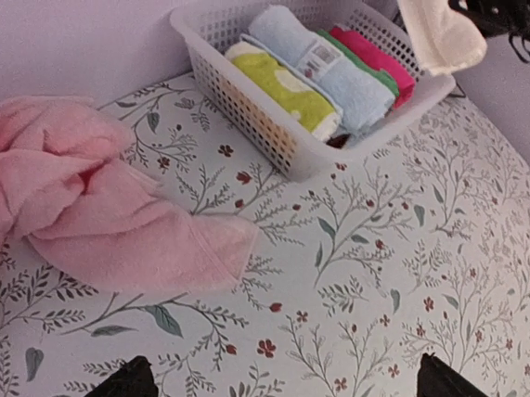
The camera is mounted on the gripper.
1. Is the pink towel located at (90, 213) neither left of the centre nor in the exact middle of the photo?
No.
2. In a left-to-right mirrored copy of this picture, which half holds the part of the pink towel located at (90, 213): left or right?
Right.
